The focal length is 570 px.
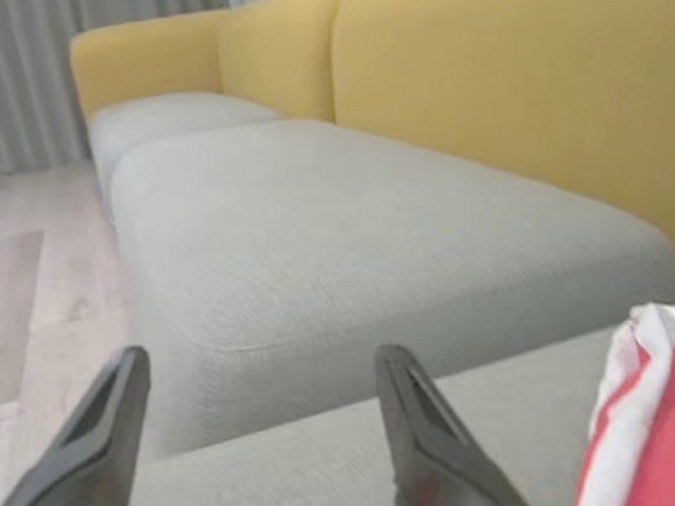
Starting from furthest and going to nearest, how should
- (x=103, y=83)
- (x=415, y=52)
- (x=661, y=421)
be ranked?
(x=103, y=83), (x=415, y=52), (x=661, y=421)

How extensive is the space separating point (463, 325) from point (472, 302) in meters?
0.023

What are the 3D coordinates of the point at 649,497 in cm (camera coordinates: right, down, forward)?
(10.8, 8.5, 20.3)

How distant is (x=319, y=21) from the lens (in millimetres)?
1547

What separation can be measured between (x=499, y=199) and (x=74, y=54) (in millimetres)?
2486

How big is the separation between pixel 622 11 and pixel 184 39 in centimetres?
214.9

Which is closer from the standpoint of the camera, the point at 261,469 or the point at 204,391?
the point at 261,469

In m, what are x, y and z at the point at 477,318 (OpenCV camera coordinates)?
(0.127, 0.061, 0.544)

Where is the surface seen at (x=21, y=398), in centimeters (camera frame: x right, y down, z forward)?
(-59.2, 27.2, 98.9)

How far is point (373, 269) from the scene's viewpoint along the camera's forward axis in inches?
22.15

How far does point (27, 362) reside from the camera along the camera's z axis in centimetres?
111.5

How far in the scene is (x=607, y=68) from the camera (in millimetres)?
779

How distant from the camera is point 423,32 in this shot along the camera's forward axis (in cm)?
113.6

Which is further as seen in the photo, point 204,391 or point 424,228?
point 424,228

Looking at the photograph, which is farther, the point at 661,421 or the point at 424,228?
the point at 424,228

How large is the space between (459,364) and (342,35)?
1.108m

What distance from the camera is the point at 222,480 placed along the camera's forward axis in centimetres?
27.7

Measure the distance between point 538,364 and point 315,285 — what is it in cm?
23.0

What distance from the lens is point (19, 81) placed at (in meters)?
3.000

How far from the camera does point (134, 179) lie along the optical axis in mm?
1093

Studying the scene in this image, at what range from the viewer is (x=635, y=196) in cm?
76.0

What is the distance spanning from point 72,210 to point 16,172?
1207mm

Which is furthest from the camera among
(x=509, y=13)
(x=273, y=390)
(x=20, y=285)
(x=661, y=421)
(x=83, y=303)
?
(x=20, y=285)
